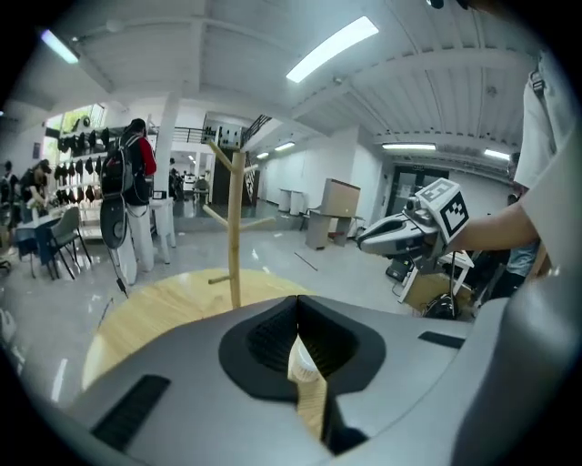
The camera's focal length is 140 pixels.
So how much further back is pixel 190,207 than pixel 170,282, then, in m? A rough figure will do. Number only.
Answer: 2.9
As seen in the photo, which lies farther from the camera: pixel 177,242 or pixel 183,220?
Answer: pixel 183,220
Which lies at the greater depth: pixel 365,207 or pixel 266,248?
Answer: pixel 365,207
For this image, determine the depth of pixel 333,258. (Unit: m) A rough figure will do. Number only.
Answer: 2.5
